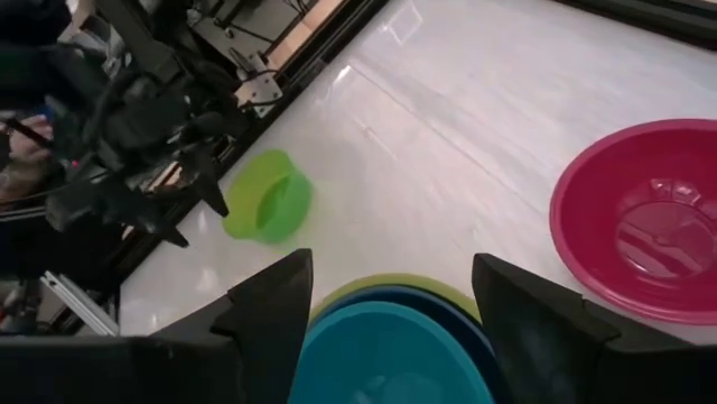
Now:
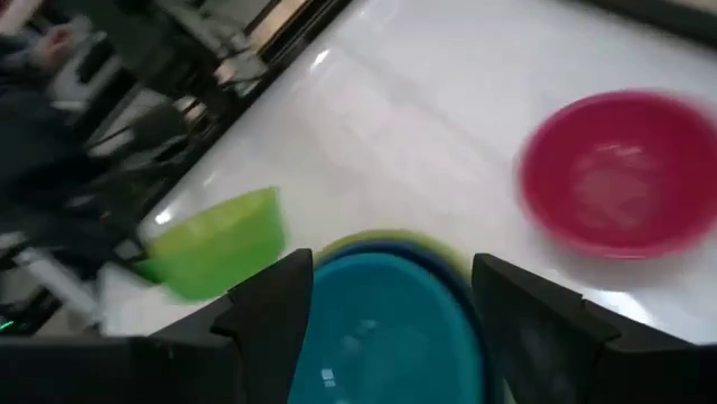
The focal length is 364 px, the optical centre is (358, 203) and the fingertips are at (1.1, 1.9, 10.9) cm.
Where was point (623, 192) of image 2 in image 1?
[671, 238]
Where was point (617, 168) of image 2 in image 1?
[668, 209]
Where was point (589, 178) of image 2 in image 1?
[632, 219]
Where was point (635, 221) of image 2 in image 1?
[682, 275]
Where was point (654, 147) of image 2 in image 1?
[712, 187]
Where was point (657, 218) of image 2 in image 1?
[708, 274]
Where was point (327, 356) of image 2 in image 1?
out of view
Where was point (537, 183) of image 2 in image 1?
[571, 221]
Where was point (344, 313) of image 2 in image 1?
[353, 367]
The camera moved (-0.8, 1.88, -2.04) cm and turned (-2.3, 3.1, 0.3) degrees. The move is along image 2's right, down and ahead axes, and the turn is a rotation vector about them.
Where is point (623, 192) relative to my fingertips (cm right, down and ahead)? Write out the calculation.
Match in image 1: (671, 238)
Lens distortion: small
With the camera's turn undone = (671, 238) rotated by (2.3, -3.1, -0.3) degrees = (638, 221)
Disparity in y = 221 - 192 = 29 px
Pixels from centre = 221 - 203 = 18 px
Depth = (focal length * move down - pixels from centre * move ahead) / disparity = (364 * 1.88 - 18 * (-2.04)) / 29 = (684.32 - (-36.72)) / 29 = 721.04 / 29 = 24.9 cm
Right of the camera ~ 18.3 cm
Down from the camera ~ -0.8 cm
Offset = (right, down, depth) - fingertips = (18.3, -0.8, 24.9) - (1.1, 1.9, 10.9) = (17.2, -2.7, 14.0) cm
Is that point where the fingertips would close? no
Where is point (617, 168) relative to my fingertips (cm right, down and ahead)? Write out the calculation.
Match in image 1: (668, 209)
Lens distortion: small
With the camera's turn undone = (668, 209) rotated by (2.3, -3.1, -0.3) degrees = (636, 193)
Disparity in y = 193 - 168 = 25 px
Pixels from centre = 193 - 203 = -10 px
Depth = (focal length * move down - pixels from centre * move ahead) / disparity = (364 * 1.88 - (-10) * (-2.04)) / 25 = (684.32 - 20.4) / 25 = 663.92 / 25 = 26.6 cm
Right of the camera ~ 19.1 cm
Down from the camera ~ -2.6 cm
Offset = (right, down, depth) - fingertips = (19.1, -2.6, 26.6) - (1.1, 1.9, 10.9) = (18.0, -4.5, 15.7) cm
Is that point where the fingertips would close? no
